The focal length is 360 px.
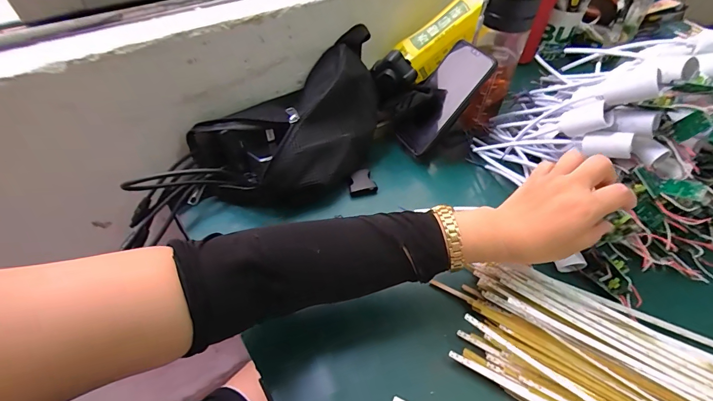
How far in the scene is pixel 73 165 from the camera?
0.459 meters

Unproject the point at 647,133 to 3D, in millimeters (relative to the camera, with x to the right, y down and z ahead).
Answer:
(298, -69, 365)

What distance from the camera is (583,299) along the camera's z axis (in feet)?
1.227

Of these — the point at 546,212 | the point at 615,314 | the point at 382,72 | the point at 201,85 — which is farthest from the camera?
the point at 382,72

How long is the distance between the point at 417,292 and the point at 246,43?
359 mm

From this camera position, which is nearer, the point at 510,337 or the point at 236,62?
the point at 510,337

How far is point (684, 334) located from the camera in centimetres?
36.4

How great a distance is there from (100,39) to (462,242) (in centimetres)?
43.8

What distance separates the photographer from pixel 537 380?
32.8 cm

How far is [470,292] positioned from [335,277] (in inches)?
6.84

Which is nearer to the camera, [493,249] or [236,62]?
[493,249]

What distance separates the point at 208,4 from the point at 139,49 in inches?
4.16

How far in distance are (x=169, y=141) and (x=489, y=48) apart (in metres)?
0.487

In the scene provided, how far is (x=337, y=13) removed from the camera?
48.2cm

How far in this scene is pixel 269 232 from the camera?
1.010 feet

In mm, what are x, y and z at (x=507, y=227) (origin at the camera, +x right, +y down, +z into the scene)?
(138, 25, 325)

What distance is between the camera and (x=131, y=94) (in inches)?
16.20

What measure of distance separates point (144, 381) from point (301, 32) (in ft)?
2.630

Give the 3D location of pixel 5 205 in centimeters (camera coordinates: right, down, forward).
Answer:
(-45.0, 0.6, 45.8)

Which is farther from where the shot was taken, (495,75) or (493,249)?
(495,75)

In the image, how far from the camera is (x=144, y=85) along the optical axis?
40.9 centimetres

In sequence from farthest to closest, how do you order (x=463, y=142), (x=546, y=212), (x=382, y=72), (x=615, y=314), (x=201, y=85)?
(x=463, y=142) > (x=382, y=72) > (x=201, y=85) > (x=615, y=314) > (x=546, y=212)

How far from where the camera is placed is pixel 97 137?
1.435 ft
